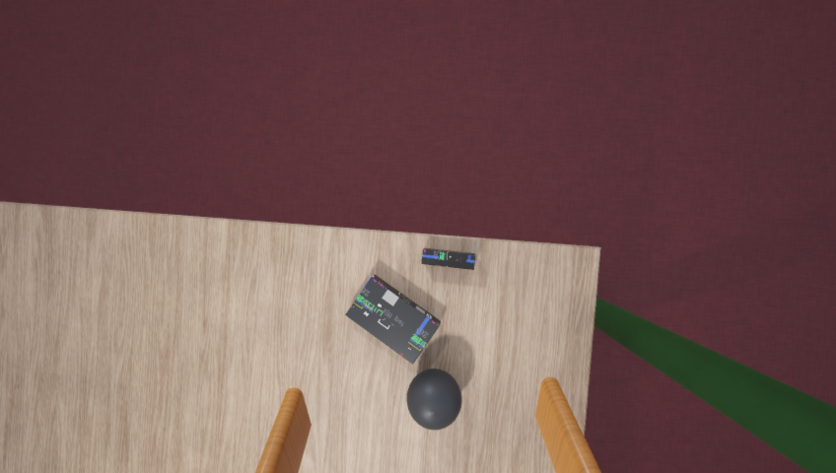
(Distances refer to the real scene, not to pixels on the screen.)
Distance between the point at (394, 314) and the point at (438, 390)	9 centimetres
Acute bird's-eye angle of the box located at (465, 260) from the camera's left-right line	6 degrees
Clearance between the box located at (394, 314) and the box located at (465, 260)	4 centimetres
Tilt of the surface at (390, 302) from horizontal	0 degrees
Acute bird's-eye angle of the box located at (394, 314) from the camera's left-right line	34 degrees
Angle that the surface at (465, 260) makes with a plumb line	90 degrees
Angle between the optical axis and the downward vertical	7 degrees
